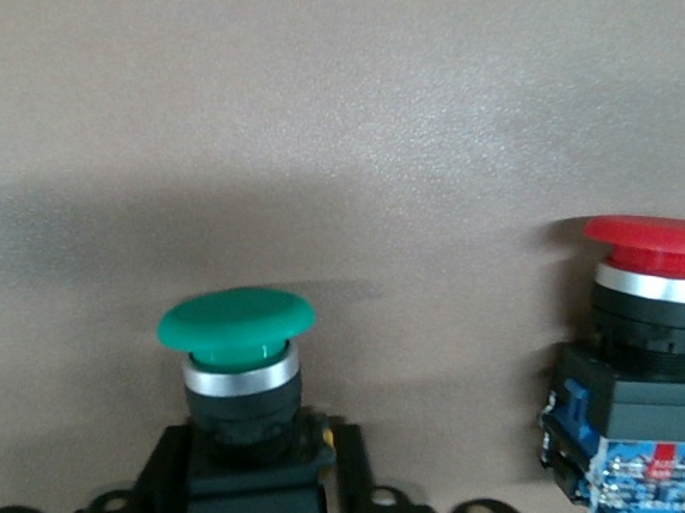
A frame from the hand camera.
Estimate the distance that separates the red-capped button seen at (652, 245) and the green button seen at (236, 330). Use a full sentence.
Measured point to point, the red-capped button seen at (652, 245) and the green button seen at (236, 330) are 0.098m apart.
What is the longest dimension of the green button seen at (236, 330)? Use a full sentence.
The estimate for the length of the green button seen at (236, 330) is 0.036m.
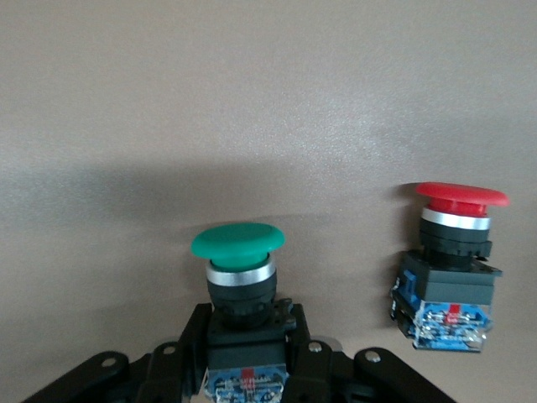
Estimate the distance that separates the red-capped button seen at (450, 197) and the green button seen at (239, 247). Use a full sentence.
Measured point to point, the red-capped button seen at (450, 197) and the green button seen at (239, 247) are 0.094m apart.
